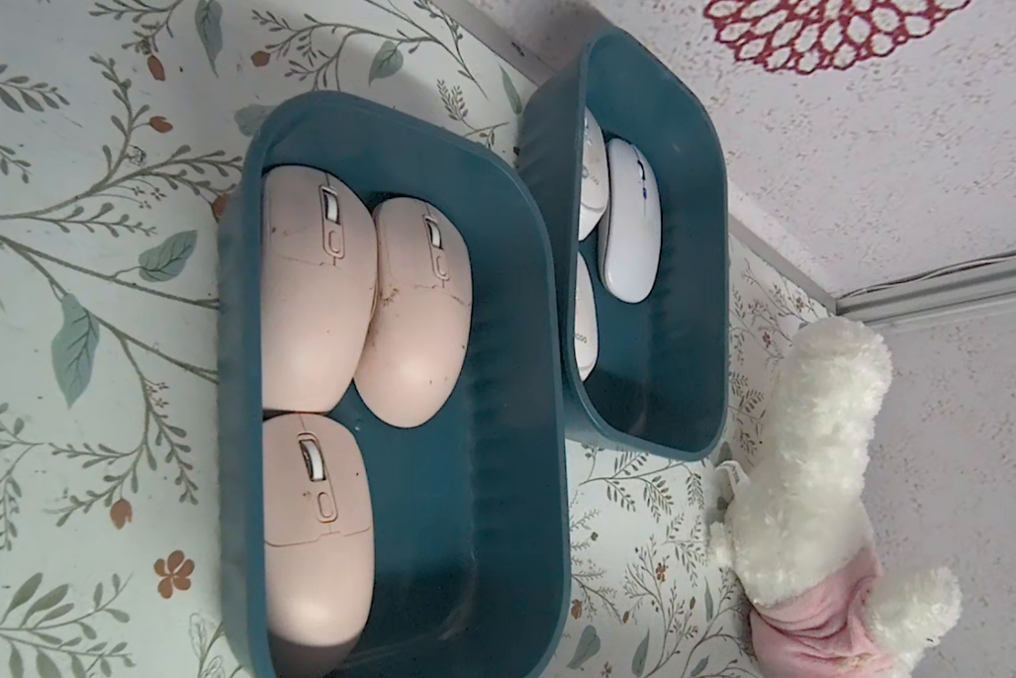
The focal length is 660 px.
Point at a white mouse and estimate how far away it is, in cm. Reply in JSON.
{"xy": [632, 228], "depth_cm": 47.7}
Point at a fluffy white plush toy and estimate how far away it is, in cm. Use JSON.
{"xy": [850, 624], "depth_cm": 46.7}
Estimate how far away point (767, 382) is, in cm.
62.3
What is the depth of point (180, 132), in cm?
29.5
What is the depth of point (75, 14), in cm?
27.2
